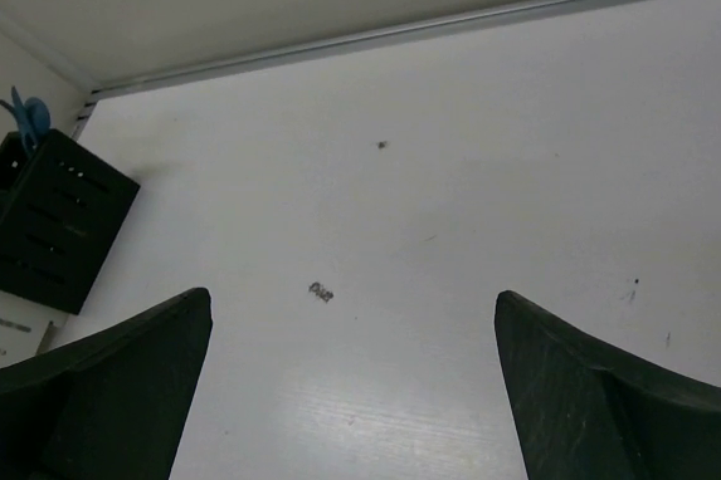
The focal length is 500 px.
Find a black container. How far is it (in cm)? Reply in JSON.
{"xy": [63, 202], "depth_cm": 58.2}
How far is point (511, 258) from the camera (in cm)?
40.4
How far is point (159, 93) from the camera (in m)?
0.763
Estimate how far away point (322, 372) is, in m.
0.429
